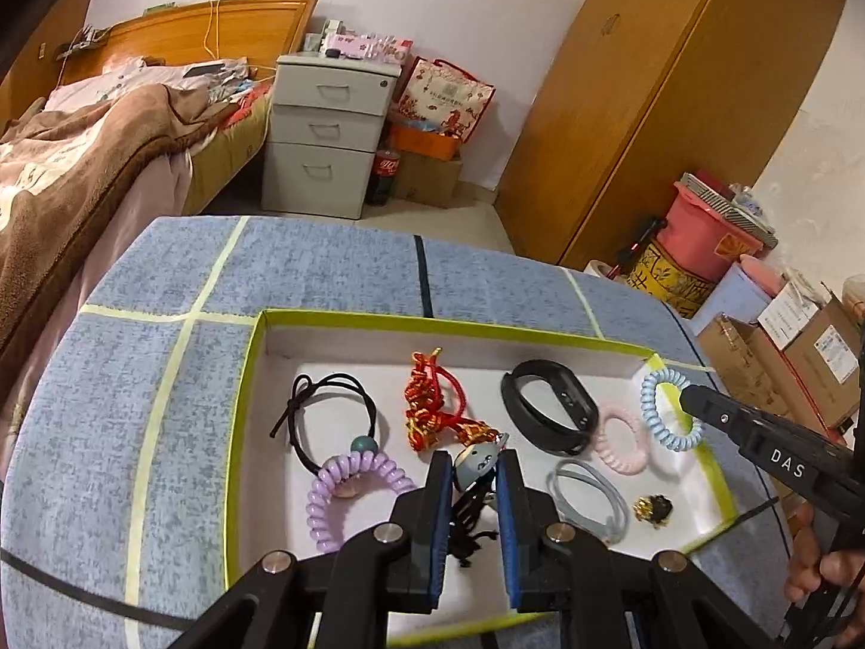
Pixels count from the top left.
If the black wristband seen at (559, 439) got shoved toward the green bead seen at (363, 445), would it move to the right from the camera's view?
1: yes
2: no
2

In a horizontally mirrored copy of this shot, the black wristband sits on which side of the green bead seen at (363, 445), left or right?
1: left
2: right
1

